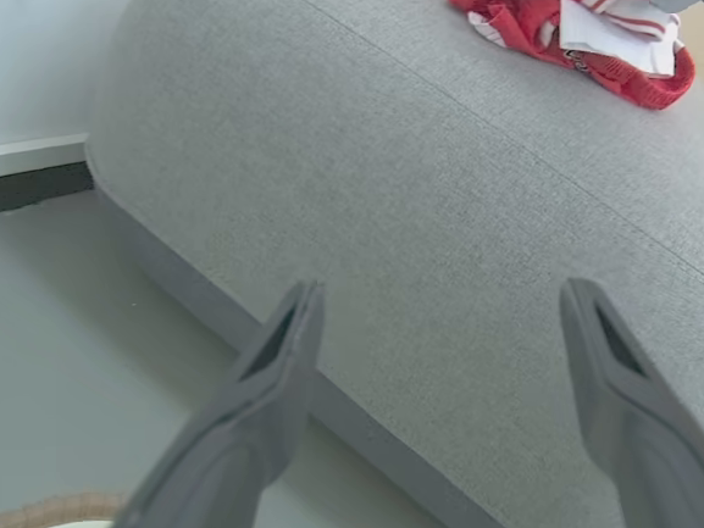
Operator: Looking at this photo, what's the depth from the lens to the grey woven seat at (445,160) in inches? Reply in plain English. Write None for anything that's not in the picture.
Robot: 14.1 inches.
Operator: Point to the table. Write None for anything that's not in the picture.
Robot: None
